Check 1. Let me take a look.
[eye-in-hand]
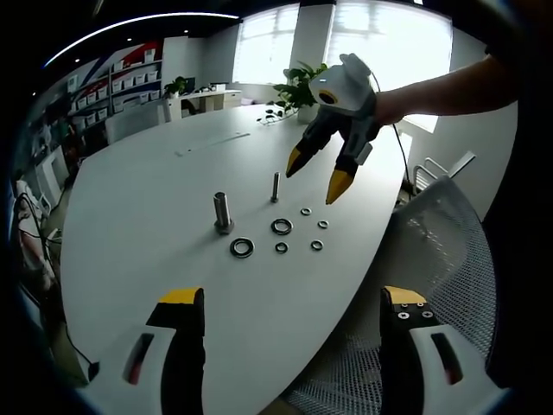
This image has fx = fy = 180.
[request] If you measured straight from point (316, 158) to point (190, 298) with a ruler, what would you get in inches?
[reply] 20.7 inches
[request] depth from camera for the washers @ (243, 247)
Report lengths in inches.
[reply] 10.3 inches
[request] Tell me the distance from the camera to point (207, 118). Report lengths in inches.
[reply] 34.7 inches
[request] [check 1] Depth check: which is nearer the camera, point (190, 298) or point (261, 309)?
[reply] Point (190, 298)
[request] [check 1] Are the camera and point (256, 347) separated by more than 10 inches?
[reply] No
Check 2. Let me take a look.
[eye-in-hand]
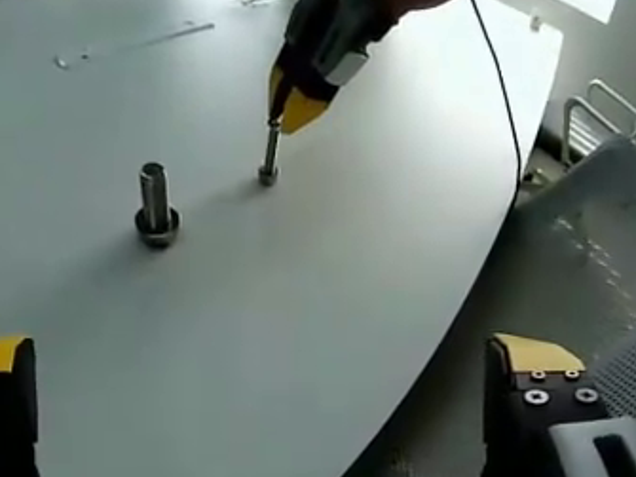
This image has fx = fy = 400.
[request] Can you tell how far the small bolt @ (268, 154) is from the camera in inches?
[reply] 13.8 inches
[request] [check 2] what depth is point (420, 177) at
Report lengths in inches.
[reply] 16.6 inches
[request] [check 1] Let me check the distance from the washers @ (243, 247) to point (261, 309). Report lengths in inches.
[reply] 3.8 inches
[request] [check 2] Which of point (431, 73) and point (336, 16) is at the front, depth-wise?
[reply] Point (336, 16)
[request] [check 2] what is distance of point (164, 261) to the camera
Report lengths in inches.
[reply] 11.2 inches
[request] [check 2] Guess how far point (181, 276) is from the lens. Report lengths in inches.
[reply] 11.0 inches
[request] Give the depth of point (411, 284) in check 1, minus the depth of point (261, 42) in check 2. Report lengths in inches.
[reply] -14.9 inches
